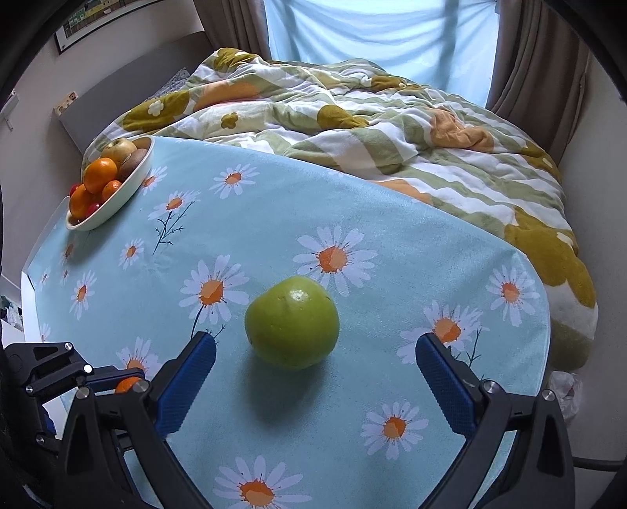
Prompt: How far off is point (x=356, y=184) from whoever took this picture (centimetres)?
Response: 22 cm, roughly.

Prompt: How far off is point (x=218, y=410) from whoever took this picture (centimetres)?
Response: 13 cm, roughly.

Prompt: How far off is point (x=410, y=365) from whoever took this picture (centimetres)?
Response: 14 cm, roughly.

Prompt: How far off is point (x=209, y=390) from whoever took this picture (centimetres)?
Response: 14 cm, roughly.

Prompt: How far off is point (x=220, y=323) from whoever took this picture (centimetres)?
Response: 16 cm, roughly.

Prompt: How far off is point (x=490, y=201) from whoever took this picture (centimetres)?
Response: 39 cm, roughly.

